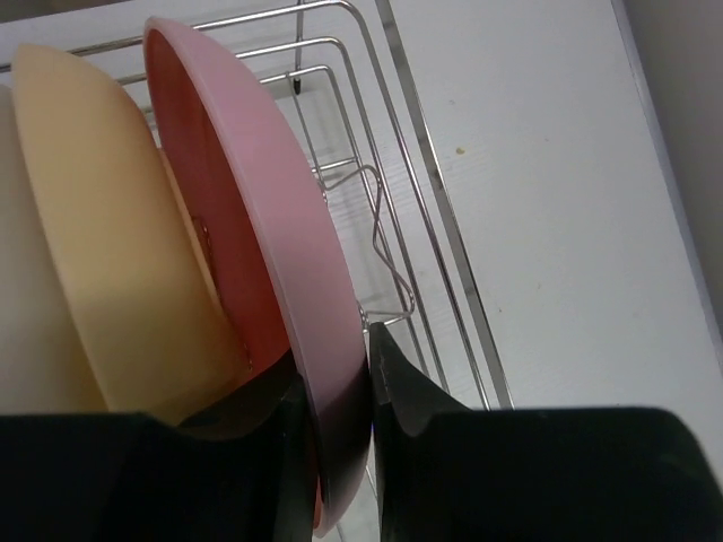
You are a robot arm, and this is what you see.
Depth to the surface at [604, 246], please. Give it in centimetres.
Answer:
Roughly 35.7 centimetres.
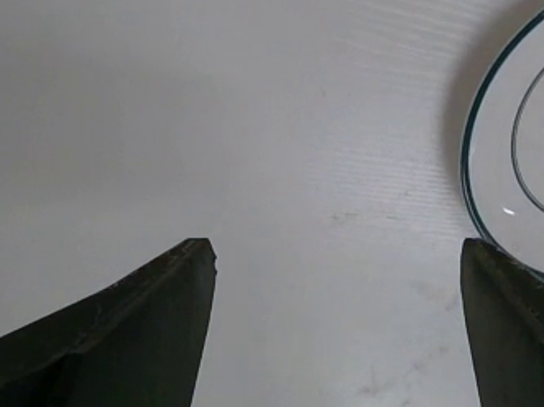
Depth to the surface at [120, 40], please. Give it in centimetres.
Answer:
Roughly 30.2 centimetres.
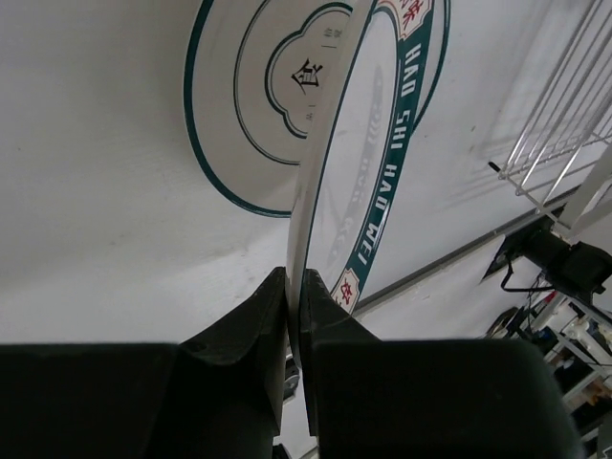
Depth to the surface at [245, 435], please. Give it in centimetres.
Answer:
Roughly 6.5 centimetres.
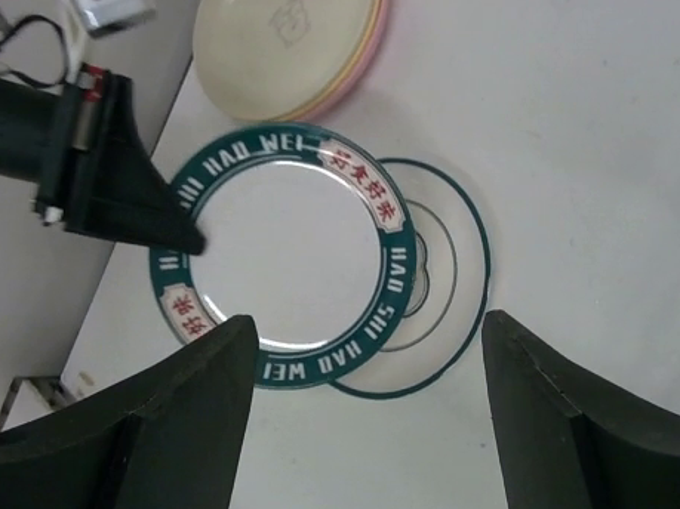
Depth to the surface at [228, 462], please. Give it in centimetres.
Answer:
Roughly 12.5 centimetres.
